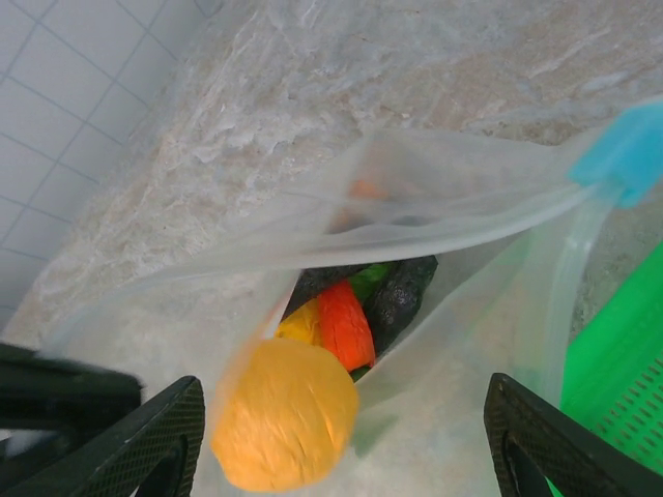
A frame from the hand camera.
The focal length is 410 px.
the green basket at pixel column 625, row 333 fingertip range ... 0.19 m
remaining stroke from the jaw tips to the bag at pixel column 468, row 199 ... 0.27 m
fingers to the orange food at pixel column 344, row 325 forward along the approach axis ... 0.16 m
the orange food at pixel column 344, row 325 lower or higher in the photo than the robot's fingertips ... Higher
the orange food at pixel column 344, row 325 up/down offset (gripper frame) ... Down 0.10 m
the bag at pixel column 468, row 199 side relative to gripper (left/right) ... Right
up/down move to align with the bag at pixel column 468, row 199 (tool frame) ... Down 0.04 m
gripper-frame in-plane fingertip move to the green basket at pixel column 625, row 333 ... Right 0.15 m, down 0.06 m
